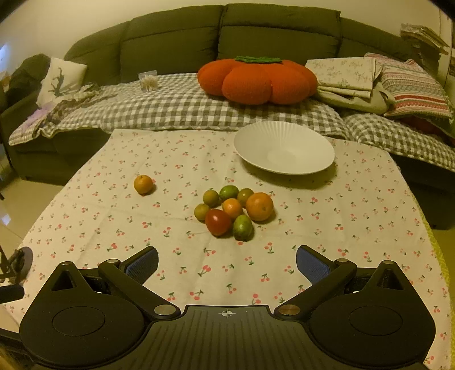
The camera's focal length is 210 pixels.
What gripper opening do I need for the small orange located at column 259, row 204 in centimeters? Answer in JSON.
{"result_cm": 4.1}
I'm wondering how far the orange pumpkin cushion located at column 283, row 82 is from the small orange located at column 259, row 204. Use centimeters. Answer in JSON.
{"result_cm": 35.5}
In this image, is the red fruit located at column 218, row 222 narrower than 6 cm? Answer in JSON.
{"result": true}
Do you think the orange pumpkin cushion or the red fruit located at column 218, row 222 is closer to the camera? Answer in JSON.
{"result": "red fruit"}
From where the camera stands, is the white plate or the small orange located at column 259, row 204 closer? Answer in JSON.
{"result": "small orange"}
